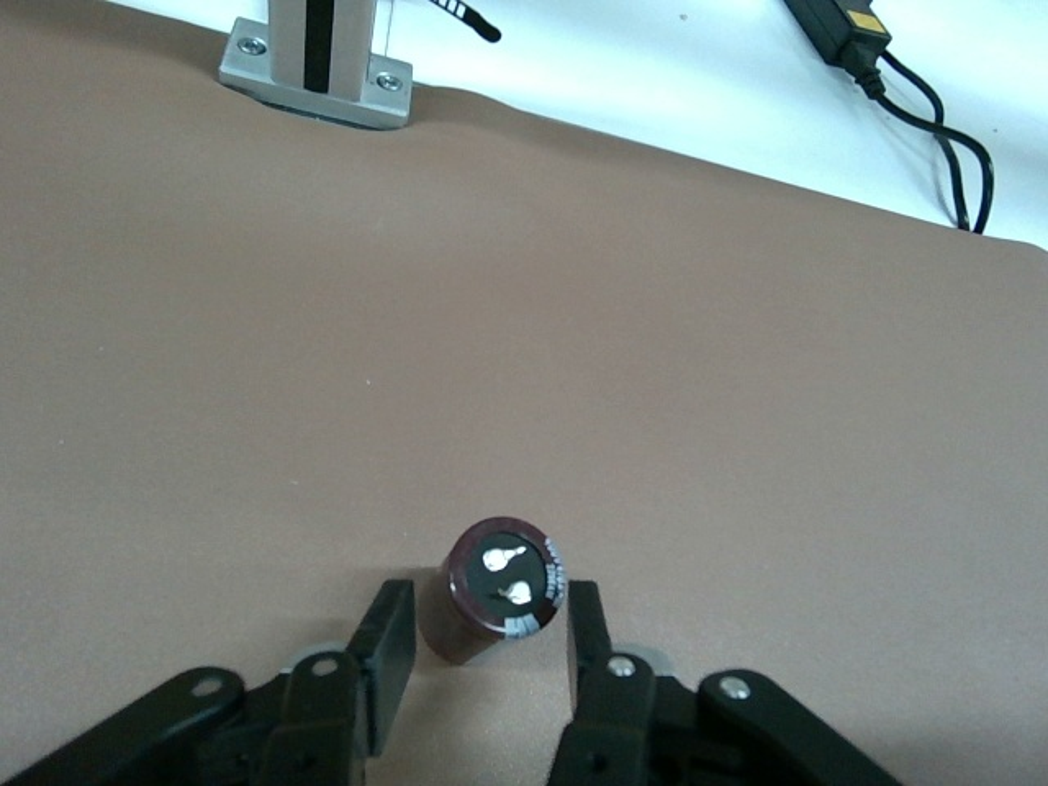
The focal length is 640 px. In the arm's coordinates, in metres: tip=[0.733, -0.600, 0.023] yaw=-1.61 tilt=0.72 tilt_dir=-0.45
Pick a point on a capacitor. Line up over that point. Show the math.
Capacitor: at (500, 590)
Where the gripper would land: (489, 639)
Gap right in the picture ≈ -0.003 m
Gap up in the picture ≈ 0.008 m
Picture right, in the arm's axes = (cos(yaw), sin(yaw)) = (cos(-1.61), sin(-1.61)) = (-0.039, -0.999)
Picture up, in the arm's axes = (-sin(yaw), cos(yaw)) = (0.999, -0.039)
Move = gap right × picture right + gap up × picture up = -0.003 × (-0.039, -0.999) + 0.008 × (0.999, -0.039) = (0.008, 0.003) m
Target = tip + move = (0.733, -0.600) + (0.008, 0.003) = (0.741, -0.597) m
Distance to move = √(0.008² + 0.003²) = 0.009 m
Lined up to begin with (within 0.02 m)? 0.009 < 0.02, so yes
